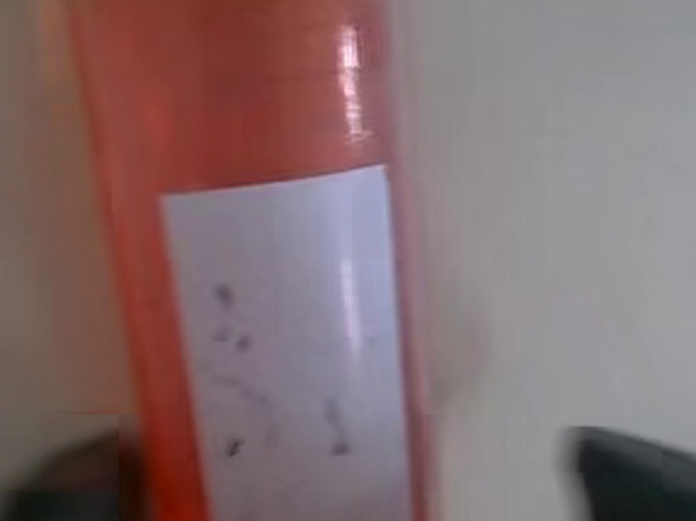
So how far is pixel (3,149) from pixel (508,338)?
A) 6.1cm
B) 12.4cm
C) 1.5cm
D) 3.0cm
A)
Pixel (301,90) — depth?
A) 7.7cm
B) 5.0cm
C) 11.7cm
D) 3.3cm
A)
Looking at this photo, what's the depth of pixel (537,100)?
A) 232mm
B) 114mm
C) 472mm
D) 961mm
B)
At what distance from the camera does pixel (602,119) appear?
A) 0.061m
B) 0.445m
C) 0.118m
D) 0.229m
C)
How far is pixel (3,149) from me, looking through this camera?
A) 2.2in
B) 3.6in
B)
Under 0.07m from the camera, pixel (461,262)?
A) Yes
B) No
B)
